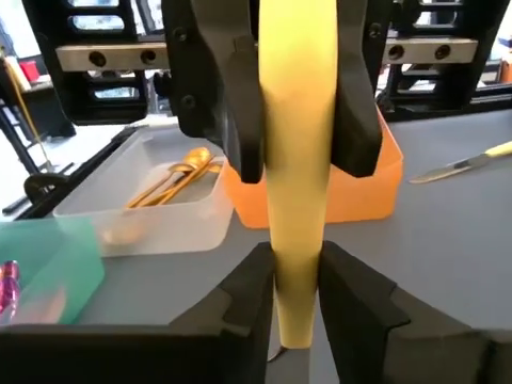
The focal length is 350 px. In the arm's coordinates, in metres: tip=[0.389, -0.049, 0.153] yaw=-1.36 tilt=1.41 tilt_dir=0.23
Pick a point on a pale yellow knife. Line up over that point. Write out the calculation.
Pale yellow knife: pixel (292, 160)
Where the gripper would land: (293, 255)
Offset right in the picture ≈ 0.003 m
Offset up in the picture ≈ -0.013 m (as if seen from straight overhead; perspective puts the point's pixel above the landing spot)
Picture right, in the arm's axes = (cos(yaw), sin(yaw)) = (cos(-1.36), sin(-1.36)) = (0.209, -0.978)
Picture up, in the arm's axes = (-sin(yaw), cos(yaw)) = (0.978, 0.209)
Move = offset right × picture right + offset up × picture up = 0.003 × (0.209, -0.978) + (-0.013) × (0.978, 0.209) = (-0.012, -0.006) m
Target = tip + move = (0.389, -0.049) + (-0.012, -0.006) = (0.377, -0.055) m
Distance to move = √((-0.012)² + (-0.006)²) = 0.013 m
Lined up before moving (within 0.02 m)? 0.013 < 0.02, so yes
